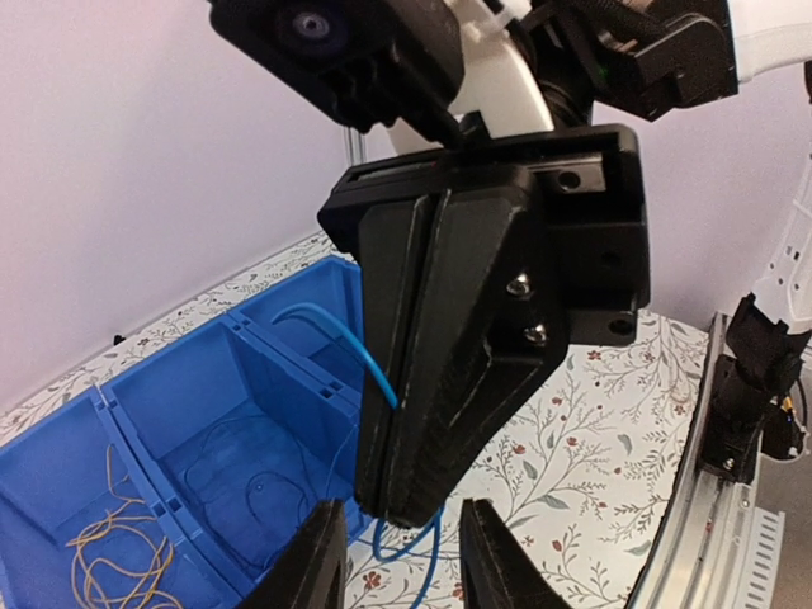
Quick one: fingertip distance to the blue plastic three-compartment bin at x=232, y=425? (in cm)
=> 39.7 centimetres
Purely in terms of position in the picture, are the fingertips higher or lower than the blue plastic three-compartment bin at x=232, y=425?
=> lower
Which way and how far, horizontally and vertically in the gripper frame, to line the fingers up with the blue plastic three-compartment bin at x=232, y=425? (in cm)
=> left 18.6 centimetres, down 22.4 centimetres
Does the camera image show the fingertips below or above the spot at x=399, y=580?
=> above
